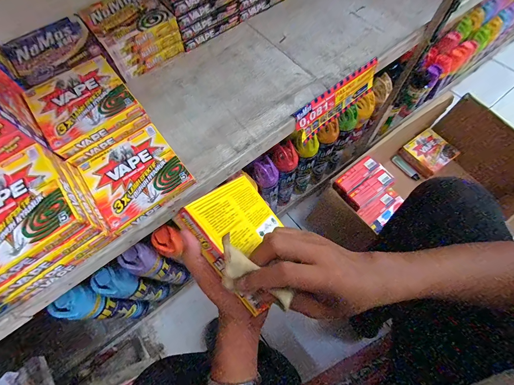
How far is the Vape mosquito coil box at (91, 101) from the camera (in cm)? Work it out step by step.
Edge pixels: (40, 128), (123, 81)
True span ~ 14.9 cm
Span in pixels = sqrt((123 - 40)**2 + (128 - 81)**2) = 95 px
Focal length ~ 260 px
Distance = focal length * true span / span in pixels = 260 * 14.9 / 95 = 40.8 cm
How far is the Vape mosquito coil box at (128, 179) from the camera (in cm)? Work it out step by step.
Edge pixels: (94, 203), (172, 149)
True span ~ 14.7 cm
Span in pixels = sqrt((172 - 94)**2 + (203 - 149)**2) = 95 px
Distance = focal length * true span / span in pixels = 260 * 14.7 / 95 = 40.2 cm
